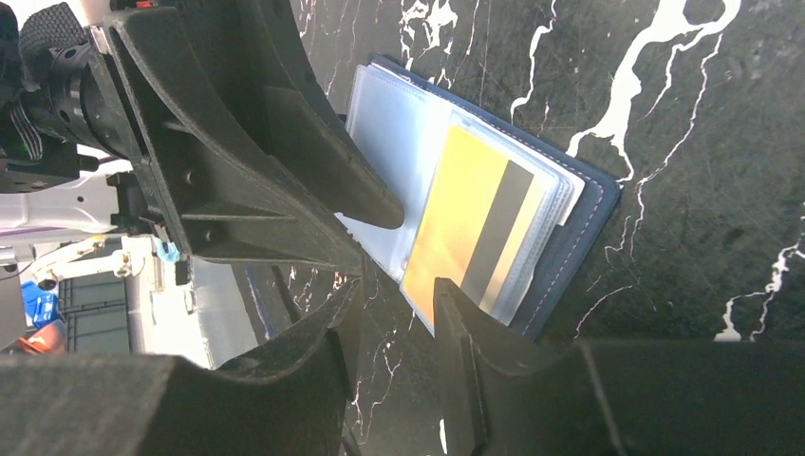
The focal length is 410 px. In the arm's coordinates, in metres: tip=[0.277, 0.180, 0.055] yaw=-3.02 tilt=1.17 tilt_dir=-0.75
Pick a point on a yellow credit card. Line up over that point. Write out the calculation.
Yellow credit card: pixel (487, 194)
Where the gripper would land: (464, 274)
Offset right in the image ≈ 0.013 m
Offset up in the image ≈ 0.033 m
Image right, in the arm's axes = (cos(yaw), sin(yaw)) = (cos(-3.02), sin(-3.02)) = (-0.993, -0.121)
Image up, in the arm's axes = (-sin(yaw), cos(yaw)) = (0.121, -0.993)
Move = offset right × image right + offset up × image up = 0.013 × (-0.993, -0.121) + 0.033 × (0.121, -0.993) = (-0.009, -0.034) m
Target = tip + move = (0.277, 0.180) + (-0.009, -0.034) = (0.268, 0.146) m
Distance to move = √((-0.009)² + (-0.034)²) = 0.035 m
Lined up before the move (within 0.02 m)? 0.035 ≥ 0.02, so no
